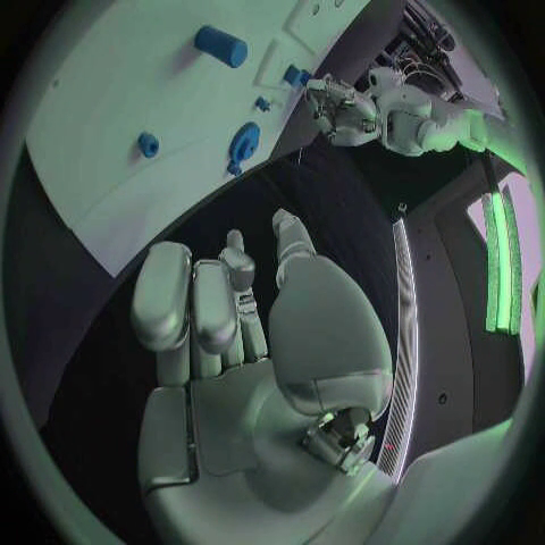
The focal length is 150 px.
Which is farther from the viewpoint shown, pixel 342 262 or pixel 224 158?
pixel 342 262

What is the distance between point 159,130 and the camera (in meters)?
0.085

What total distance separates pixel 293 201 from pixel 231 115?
82.3cm

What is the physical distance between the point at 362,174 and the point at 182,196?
2.759 meters

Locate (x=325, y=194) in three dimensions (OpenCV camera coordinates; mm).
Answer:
(467, -514, 1145)

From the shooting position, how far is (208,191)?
0.242 meters

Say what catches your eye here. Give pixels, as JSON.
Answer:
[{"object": "dark table", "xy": [68, 308]}, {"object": "palm", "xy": [244, 387]}]

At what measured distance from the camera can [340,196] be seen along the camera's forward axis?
4.180 ft

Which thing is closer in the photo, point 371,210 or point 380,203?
point 371,210

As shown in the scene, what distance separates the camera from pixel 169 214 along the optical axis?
0.612 feet

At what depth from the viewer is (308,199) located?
1.005 meters

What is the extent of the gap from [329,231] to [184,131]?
1040 millimetres

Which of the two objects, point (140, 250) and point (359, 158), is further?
point (359, 158)

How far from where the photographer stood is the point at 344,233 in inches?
43.25

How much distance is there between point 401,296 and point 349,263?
1.081 m

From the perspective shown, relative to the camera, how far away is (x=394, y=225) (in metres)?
2.059

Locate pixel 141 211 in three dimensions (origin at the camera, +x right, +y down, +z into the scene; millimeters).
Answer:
(-143, -55, 130)

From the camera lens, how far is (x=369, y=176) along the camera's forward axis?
2.004m
